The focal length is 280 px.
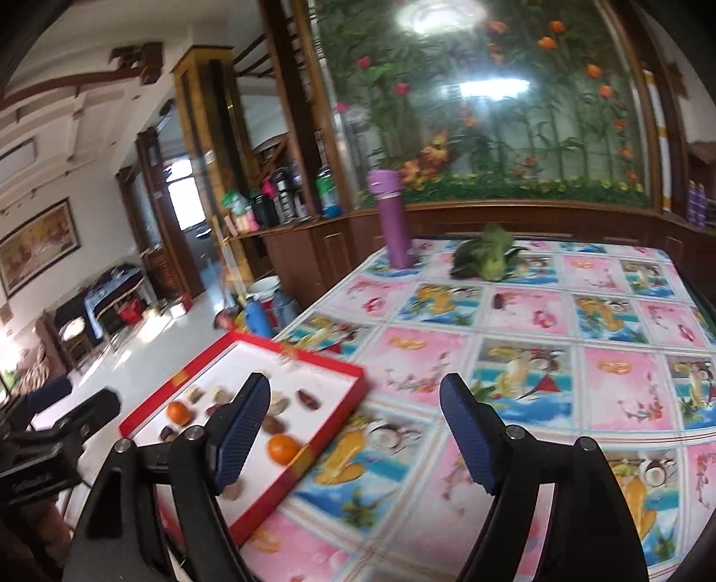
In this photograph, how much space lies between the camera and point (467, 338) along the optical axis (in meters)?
0.345

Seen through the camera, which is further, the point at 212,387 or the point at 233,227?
the point at 233,227

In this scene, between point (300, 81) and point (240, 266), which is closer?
point (300, 81)

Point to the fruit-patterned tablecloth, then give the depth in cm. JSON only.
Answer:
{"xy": [559, 358], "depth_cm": 26.0}

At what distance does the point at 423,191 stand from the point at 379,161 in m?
0.298

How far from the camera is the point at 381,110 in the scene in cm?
119.5

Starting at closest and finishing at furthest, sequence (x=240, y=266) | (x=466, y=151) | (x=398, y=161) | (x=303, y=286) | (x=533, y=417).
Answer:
(x=533, y=417)
(x=466, y=151)
(x=398, y=161)
(x=303, y=286)
(x=240, y=266)

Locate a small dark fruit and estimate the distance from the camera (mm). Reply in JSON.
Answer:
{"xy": [497, 300], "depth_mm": 404}

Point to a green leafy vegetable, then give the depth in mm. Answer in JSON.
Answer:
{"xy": [486, 259], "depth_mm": 439}

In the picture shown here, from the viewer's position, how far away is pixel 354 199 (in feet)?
5.046

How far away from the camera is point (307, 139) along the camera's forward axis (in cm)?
147.4

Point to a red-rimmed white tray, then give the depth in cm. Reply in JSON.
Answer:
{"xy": [331, 420], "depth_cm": 24.3}

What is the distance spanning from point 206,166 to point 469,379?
2.294 m

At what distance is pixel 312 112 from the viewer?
4.779 feet

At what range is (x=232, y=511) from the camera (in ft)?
0.575

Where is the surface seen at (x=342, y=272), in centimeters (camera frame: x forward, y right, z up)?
(167.8, -7.4, 18.4)

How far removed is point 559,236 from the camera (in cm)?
101.1

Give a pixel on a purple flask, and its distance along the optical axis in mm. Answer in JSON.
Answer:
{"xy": [393, 220], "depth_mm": 558}

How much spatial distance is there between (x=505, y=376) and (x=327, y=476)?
21.4cm

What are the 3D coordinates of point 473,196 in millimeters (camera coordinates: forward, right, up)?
(1214, 591, 530)

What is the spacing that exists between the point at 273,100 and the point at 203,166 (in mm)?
3148

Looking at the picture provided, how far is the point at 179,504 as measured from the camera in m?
0.042
